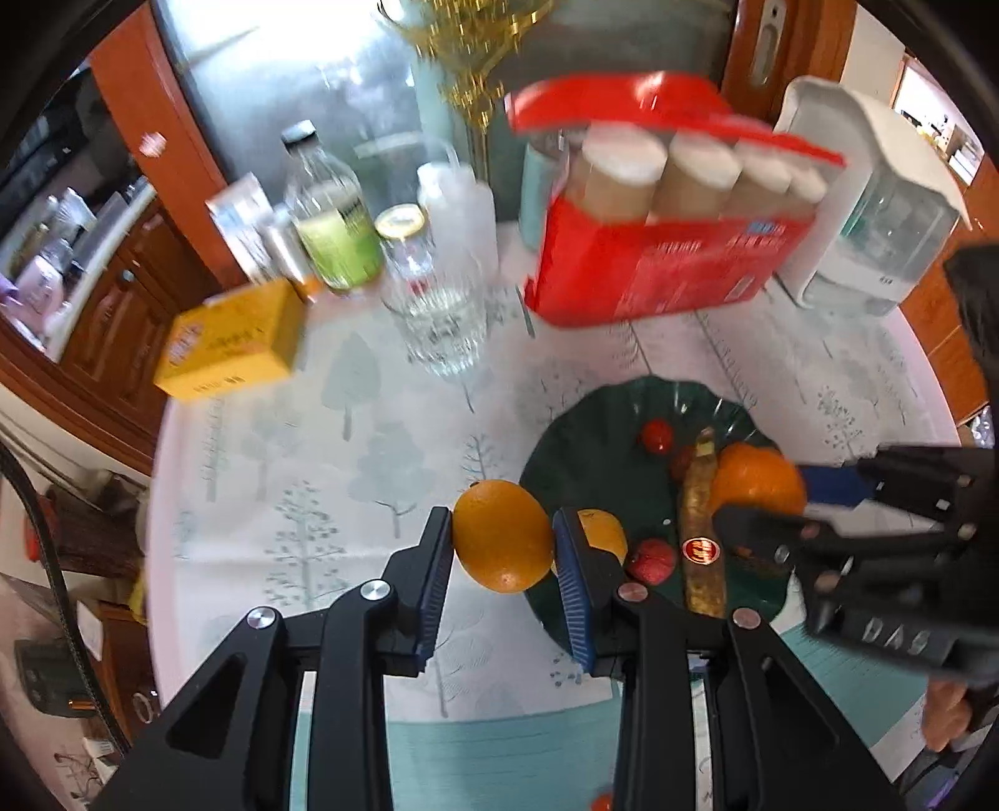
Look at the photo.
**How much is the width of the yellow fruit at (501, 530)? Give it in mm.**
roughly 30 millimeters

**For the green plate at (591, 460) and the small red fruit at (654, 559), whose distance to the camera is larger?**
the green plate

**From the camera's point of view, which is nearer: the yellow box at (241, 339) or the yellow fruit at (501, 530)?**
the yellow fruit

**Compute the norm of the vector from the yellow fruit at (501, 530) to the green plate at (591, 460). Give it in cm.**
roughly 19.9 centimeters

